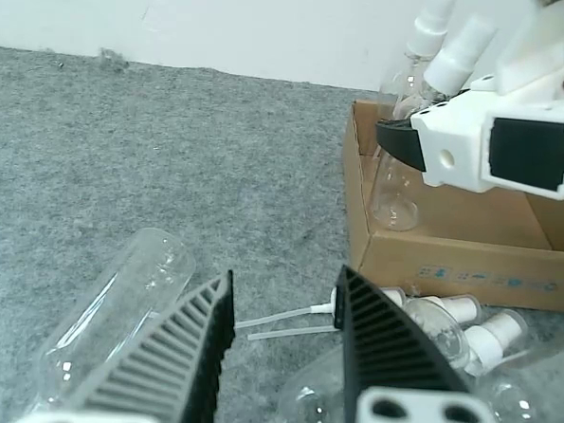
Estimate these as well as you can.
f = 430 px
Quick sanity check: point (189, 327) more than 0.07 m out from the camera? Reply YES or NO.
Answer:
YES
